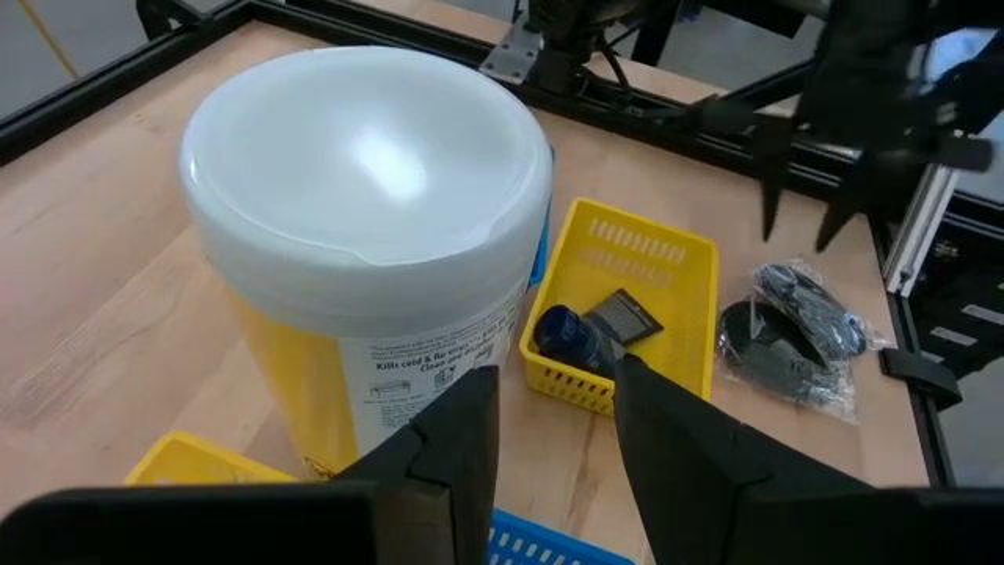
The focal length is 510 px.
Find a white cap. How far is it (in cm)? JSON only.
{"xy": [364, 162], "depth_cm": 13.9}
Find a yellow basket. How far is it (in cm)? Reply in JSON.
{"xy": [618, 251], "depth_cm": 39.7}
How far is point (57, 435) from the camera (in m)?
0.278
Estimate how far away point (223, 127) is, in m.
0.137
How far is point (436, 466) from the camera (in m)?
0.063
